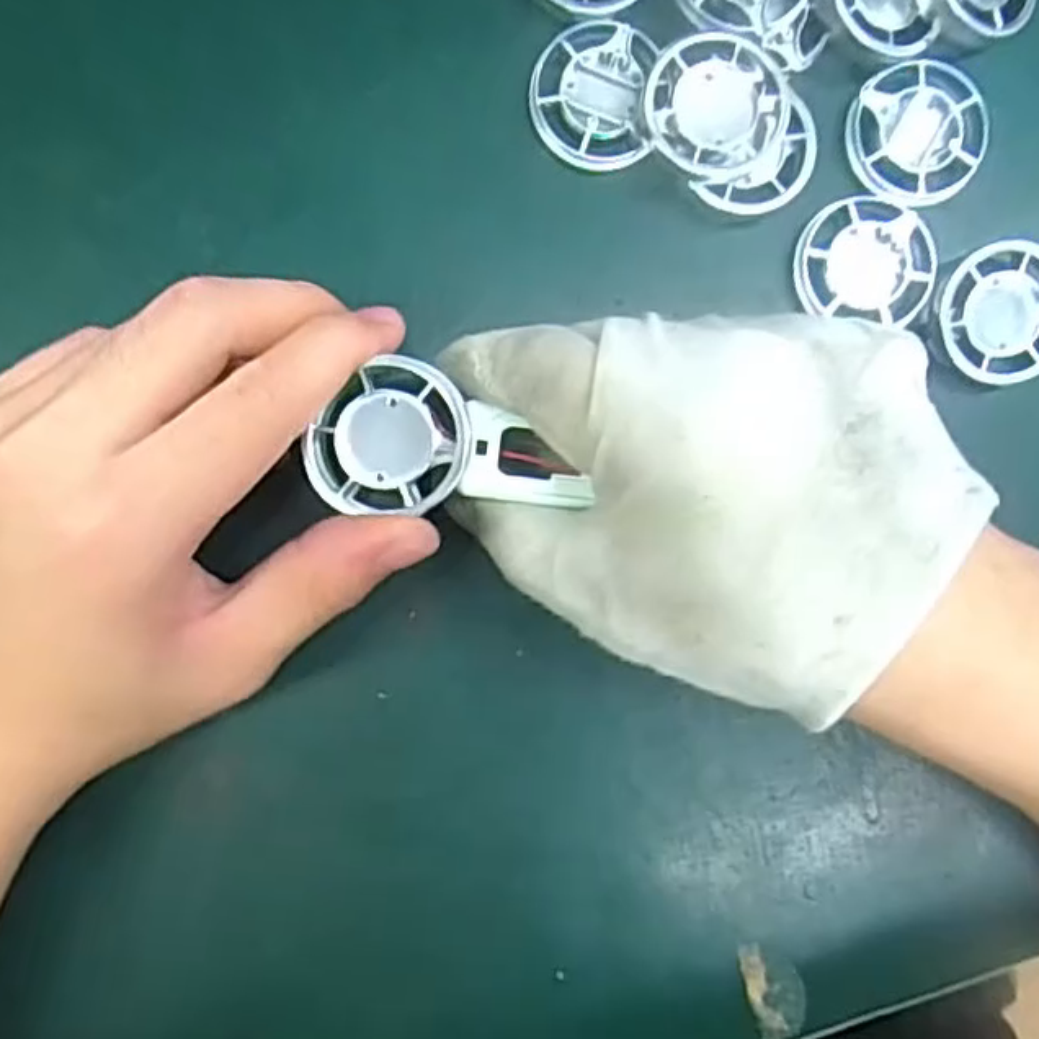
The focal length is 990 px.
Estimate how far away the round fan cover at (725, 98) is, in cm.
26.9
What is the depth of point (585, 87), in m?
0.267
